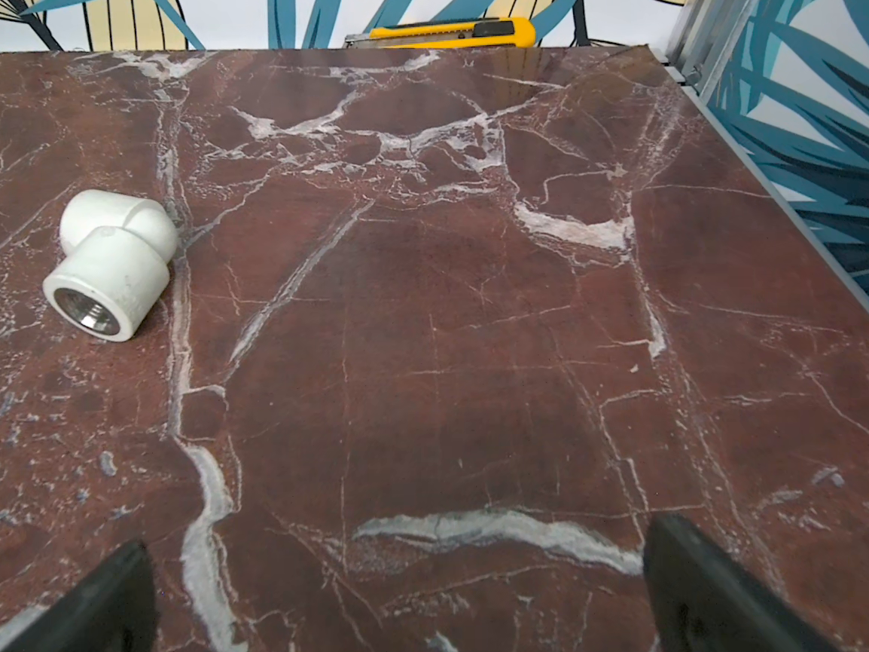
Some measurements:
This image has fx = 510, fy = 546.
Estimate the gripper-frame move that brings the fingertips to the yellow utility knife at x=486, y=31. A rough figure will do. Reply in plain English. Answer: Move the gripper 66 mm right, 53 mm up and 387 mm forward.
